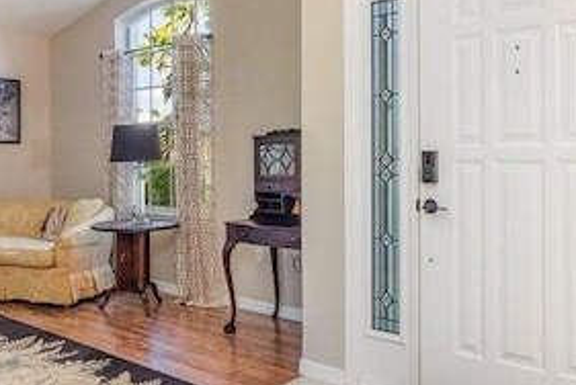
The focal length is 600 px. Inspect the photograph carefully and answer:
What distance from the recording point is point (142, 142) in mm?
4755

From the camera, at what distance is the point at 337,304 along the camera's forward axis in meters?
3.26

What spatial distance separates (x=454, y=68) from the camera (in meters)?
2.75

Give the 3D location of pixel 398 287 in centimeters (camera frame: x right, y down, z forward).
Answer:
(57, 48, 305)

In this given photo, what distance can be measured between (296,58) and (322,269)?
6.36 feet

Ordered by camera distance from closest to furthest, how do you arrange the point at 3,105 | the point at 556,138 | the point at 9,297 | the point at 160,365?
the point at 556,138, the point at 160,365, the point at 9,297, the point at 3,105

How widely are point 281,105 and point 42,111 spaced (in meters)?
3.50

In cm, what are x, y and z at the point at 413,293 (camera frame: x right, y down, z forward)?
(62, 50, 296)

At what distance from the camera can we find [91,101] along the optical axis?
21.0 feet

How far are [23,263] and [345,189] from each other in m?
3.26

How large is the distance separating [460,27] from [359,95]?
24.6 inches

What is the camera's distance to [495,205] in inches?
105

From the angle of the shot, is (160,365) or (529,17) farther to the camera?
(160,365)

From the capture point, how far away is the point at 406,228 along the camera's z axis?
2966 millimetres

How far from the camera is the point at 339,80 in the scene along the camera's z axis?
316 centimetres

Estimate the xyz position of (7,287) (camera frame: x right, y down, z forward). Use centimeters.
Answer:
(-239, 80, 525)

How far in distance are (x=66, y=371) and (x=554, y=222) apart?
2.78 metres

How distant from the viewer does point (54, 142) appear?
6884 mm

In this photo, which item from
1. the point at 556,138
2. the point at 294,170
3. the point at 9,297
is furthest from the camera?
the point at 9,297

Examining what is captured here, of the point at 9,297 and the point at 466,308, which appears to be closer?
the point at 466,308

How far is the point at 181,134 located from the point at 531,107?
132 inches

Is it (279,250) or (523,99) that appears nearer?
(523,99)

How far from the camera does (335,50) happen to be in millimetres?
3175
